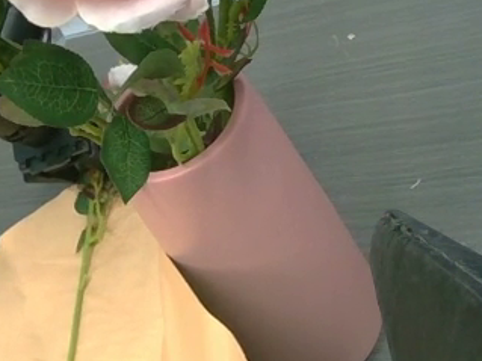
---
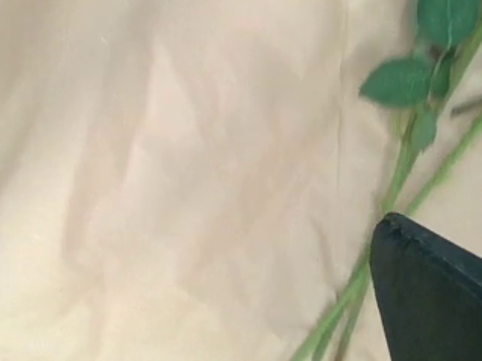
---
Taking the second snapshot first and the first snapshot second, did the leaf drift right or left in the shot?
left

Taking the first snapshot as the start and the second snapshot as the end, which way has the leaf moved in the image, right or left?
right

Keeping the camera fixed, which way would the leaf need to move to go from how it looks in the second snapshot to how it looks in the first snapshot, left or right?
left

